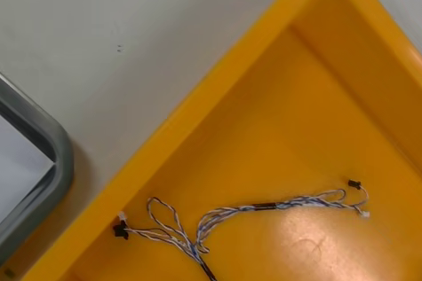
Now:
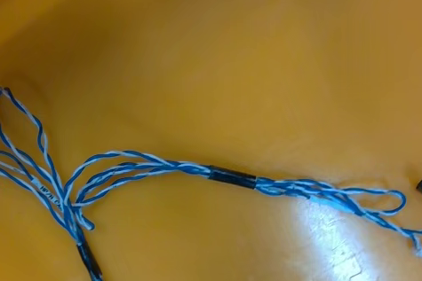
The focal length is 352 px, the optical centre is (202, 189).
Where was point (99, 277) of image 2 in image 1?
[215, 278]
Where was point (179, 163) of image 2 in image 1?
[240, 207]
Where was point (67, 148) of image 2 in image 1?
[186, 217]
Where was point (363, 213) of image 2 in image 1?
[329, 204]
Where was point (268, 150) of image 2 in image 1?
[276, 189]
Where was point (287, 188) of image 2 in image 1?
[290, 203]
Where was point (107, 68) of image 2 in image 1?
[196, 175]
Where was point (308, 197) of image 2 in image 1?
[301, 204]
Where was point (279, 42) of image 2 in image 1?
[266, 141]
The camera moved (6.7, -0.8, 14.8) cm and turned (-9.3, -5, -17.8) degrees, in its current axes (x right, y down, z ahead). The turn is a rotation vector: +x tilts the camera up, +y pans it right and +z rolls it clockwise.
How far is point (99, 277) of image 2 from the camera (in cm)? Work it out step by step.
Same point in image 1: (215, 278)
Lens distortion: small
Without the rotation = (215, 278) rotated by (9.3, 5, 17.8) degrees = (226, 225)
Parallax in x = 226 − 99 = 127 px
Pixels from centre = 226 − 202 = 24 px
Depth = (focal length × move right − pixels from centre × move ahead) / parallax = (352 × 6.7 − 24 × 14.8) / 127 = (2358.4 − 355.2) / 127 = 2003.2 / 127 = 15.8 cm
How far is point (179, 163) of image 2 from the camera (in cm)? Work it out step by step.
Same point in image 1: (240, 207)
Lens distortion: small
Without the rotation = (240, 207) rotated by (9.3, 5, 17.8) degrees = (273, 166)
Parallax in x = 273 − 179 = 94 px
Pixels from centre = 273 − 202 = 71 px
Depth = (focal length × move right − pixels from centre × move ahead) / parallax = (352 × 6.7 − 71 × 14.8) / 94 = (2358.4 − 1050.8) / 94 = 1307.6 / 94 = 13.9 cm
